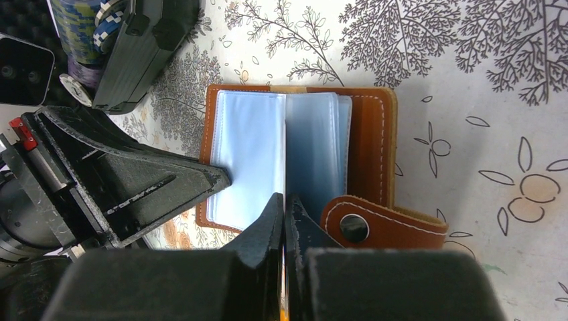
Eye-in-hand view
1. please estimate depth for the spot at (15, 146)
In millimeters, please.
It's roughly 170 millimeters from the lens.
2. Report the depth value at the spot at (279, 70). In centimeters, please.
Approximately 16.9 centimeters.
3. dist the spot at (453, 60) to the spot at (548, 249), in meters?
It's about 0.069 meters.
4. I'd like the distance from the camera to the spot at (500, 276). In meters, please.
Its depth is about 0.100 meters.
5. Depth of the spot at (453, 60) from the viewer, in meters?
About 0.103 meters from the camera.
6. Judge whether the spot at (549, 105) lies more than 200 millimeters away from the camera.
no
